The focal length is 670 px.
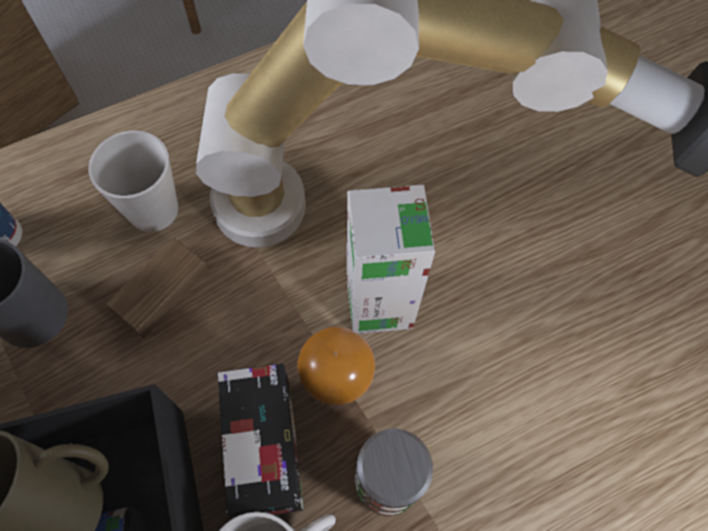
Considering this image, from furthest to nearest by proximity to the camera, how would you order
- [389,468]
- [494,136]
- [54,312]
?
[494,136] > [54,312] > [389,468]

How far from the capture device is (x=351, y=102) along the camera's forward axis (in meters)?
0.89

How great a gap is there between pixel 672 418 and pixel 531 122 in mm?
400

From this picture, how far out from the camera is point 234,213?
0.78 metres

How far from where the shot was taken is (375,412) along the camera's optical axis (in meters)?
0.72

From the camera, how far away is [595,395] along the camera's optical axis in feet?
2.40

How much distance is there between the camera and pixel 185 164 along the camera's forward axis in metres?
0.85

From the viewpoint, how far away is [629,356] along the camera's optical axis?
0.75 meters

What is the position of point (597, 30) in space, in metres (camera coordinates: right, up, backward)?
(0.226, 0.218, -0.623)

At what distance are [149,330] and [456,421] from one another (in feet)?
1.17

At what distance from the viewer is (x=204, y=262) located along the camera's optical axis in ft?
2.50

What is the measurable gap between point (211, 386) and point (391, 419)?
20.0cm

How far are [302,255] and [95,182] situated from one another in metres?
0.25

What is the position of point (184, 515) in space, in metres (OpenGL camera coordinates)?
(-0.152, -0.225, -0.597)

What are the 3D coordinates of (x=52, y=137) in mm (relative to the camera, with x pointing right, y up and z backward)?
(-394, 167, -861)

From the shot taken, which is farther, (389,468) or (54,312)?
(54,312)

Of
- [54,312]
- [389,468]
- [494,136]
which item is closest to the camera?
[389,468]

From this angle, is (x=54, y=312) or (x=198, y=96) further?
(x=198, y=96)

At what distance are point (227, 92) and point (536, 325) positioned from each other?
1.392ft

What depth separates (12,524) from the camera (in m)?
0.51

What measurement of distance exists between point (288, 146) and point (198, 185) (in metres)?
0.12

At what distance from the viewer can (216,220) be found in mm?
793
